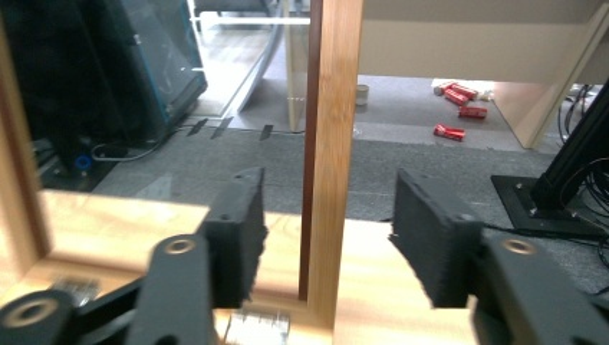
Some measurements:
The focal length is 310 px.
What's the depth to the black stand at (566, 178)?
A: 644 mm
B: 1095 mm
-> B
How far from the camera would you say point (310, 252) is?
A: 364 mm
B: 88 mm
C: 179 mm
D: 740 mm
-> C
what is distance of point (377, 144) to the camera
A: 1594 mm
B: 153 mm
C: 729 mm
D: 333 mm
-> A
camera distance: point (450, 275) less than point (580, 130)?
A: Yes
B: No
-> A
